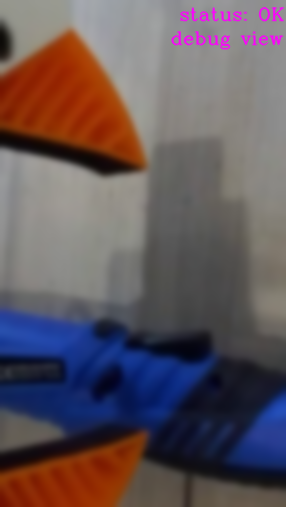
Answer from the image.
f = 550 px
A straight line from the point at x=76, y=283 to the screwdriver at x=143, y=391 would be 8 centimetres long.
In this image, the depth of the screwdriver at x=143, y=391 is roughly 21 centimetres.
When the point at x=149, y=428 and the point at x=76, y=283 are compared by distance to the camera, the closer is the point at x=149, y=428.
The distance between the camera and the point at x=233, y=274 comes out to 23 centimetres.
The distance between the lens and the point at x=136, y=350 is 22 centimetres.
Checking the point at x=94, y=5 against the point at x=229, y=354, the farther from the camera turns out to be the point at x=94, y=5.
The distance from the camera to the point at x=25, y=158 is 29 centimetres.
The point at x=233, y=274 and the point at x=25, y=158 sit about 13 centimetres from each other.
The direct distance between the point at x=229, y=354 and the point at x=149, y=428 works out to 5 centimetres.
